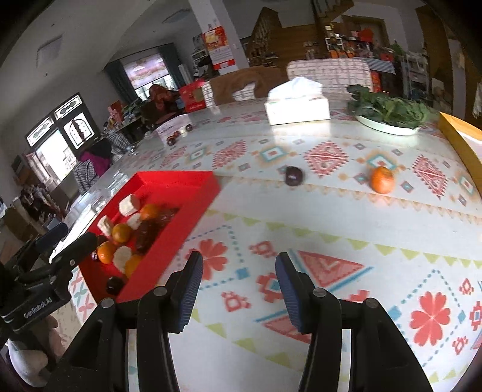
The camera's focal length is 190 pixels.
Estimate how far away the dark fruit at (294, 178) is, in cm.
23.8
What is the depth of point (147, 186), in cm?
36.9
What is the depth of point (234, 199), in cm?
25.2
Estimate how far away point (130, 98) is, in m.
4.030
